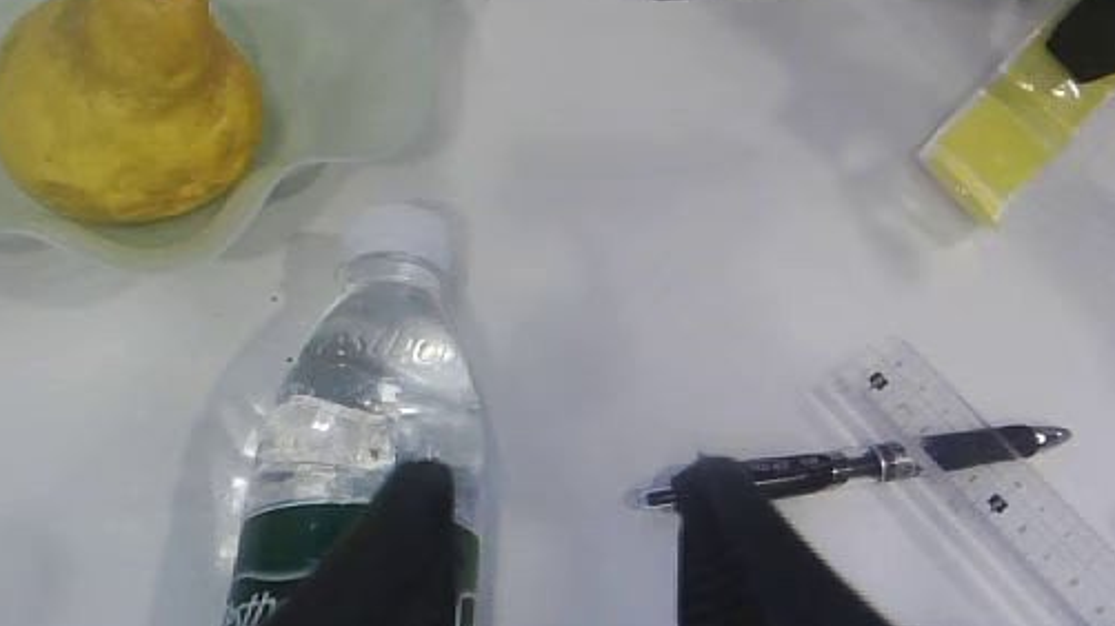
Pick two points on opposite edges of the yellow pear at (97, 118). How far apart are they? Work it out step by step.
Actual span ≈ 7.0 cm
Edge pixels: (10, 171), (229, 40)
Apparent span = √((229 − 10)² + (171 − 40)²) = 255 px
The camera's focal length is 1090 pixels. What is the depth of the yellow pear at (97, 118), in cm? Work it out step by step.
Distance = focal length × actual span ÷ apparent span = 1090 × 7.0 ÷ 255 = 29.9 cm
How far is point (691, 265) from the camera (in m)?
0.372
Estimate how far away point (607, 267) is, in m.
0.365
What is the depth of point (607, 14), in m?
0.424
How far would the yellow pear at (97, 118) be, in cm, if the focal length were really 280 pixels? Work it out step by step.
Distance = focal length × actual span ÷ apparent span = 280 × 7.0 ÷ 255 = 7.7 cm
